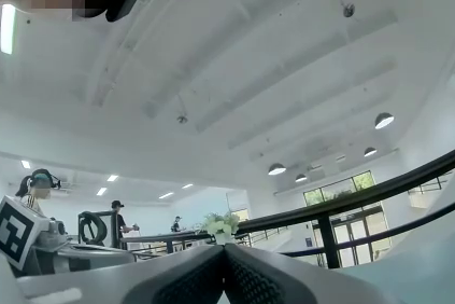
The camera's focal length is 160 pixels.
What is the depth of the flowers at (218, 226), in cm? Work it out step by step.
Real size ≈ 15.1 cm
Opposite edges: (202, 223), (236, 230)
Apparent size = sqrt((236 - 202)^2 + (230 - 223)^2) = 35 px
Depth = focal length * real size / apparent size = 160 * 15.1 / 35 = 69.0 cm
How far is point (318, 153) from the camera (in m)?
5.35
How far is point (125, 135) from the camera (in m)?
3.25
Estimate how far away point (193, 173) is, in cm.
438.1
